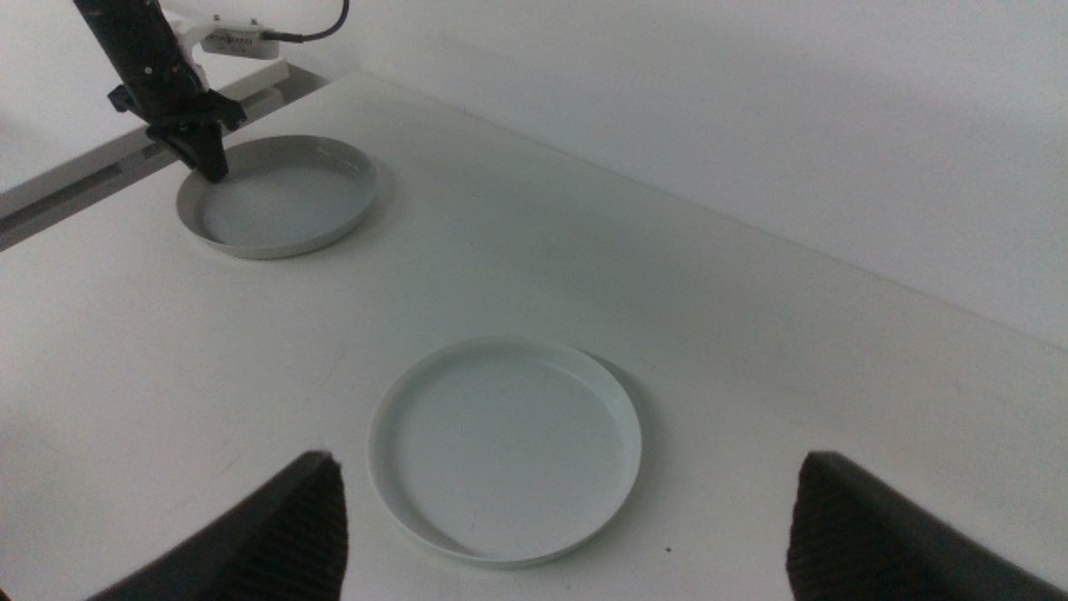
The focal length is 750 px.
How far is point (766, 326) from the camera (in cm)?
62.1
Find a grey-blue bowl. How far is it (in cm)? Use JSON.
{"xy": [281, 197], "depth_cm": 74.3}
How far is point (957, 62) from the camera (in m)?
0.536
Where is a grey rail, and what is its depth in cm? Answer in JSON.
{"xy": [100, 176], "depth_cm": 83.6}
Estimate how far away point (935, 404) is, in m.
0.561
